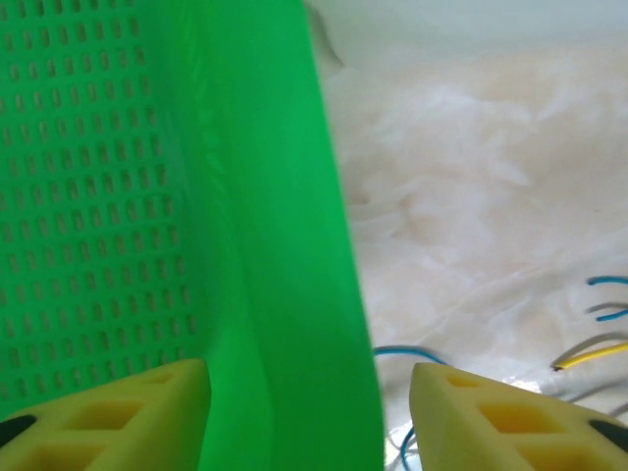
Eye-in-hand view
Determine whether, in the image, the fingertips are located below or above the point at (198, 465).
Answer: Above
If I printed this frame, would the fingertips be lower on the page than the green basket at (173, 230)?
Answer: Yes
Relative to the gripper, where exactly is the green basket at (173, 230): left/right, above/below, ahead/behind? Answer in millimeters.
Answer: Left: 53 millimetres; up: 9 millimetres; forward: 66 millimetres
